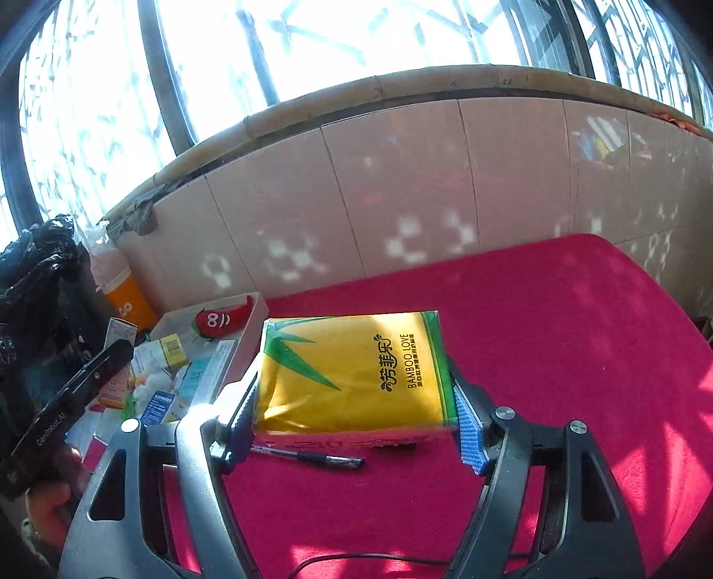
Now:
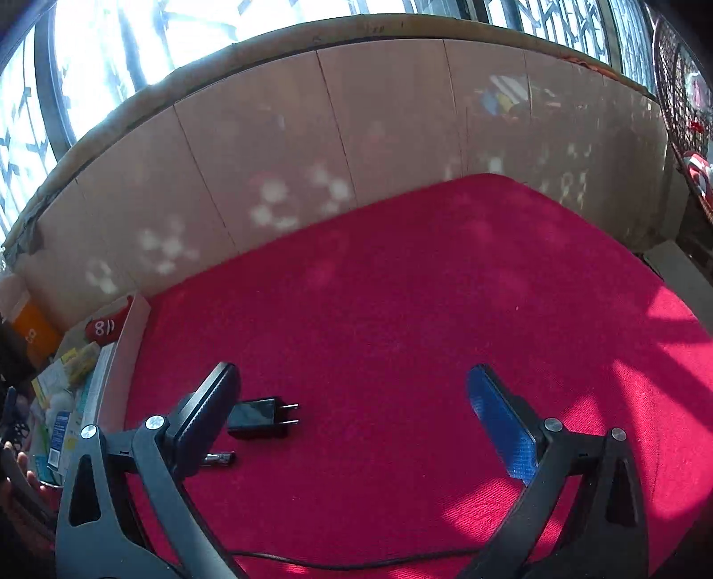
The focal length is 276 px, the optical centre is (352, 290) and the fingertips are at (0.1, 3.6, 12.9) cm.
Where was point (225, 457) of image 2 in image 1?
[356, 462]
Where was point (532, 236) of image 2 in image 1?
[621, 303]
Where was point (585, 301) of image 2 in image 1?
[652, 368]
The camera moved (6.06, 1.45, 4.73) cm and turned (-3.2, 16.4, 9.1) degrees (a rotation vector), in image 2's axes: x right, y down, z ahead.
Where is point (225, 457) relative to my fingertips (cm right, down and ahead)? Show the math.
Match in image 1: (356, 462)
Lens distortion: too large to triangulate
Estimated depth ≈ 16.3 cm
Right of the camera ≈ -9.6 cm
Down from the camera ≈ 12.6 cm
Offset = (right, down, depth) − fingertips = (-9.6, 12.6, 16.3) − (0.1, 3.6, 12.9) = (-9.7, 9.0, 3.4) cm
Between the fingers? no
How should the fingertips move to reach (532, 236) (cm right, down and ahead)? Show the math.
Match in image 1: (621, 303)
Lens distortion: too large to triangulate
Estimated depth ≈ 26.5 cm
Right of the camera ≈ 20.8 cm
Down from the camera ≈ -6.3 cm
Offset = (right, down, depth) − fingertips = (20.8, -6.3, 26.5) − (0.1, 3.6, 12.9) = (20.7, -9.9, 13.6) cm
Between the fingers? no
